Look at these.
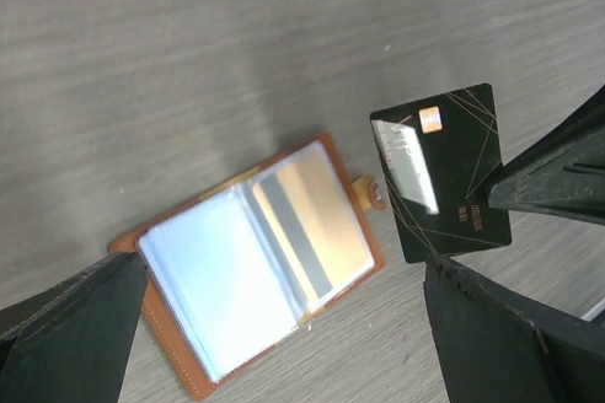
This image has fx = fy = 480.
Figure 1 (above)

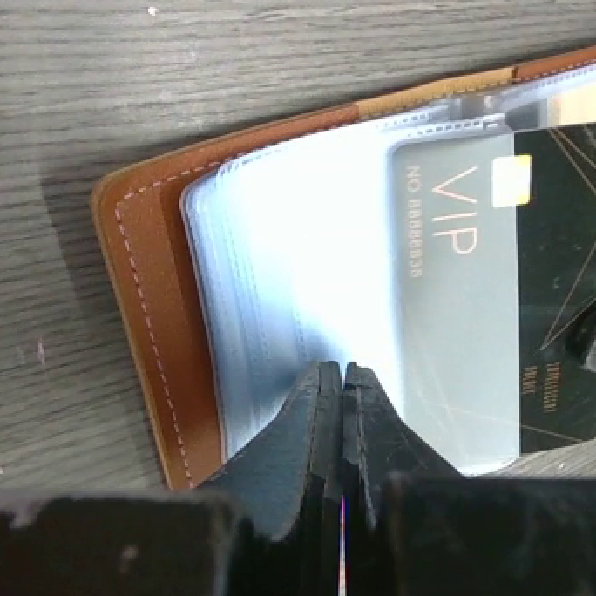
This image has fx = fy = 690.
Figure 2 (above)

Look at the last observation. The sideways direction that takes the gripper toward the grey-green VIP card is right.
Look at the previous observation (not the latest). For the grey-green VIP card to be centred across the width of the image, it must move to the left.
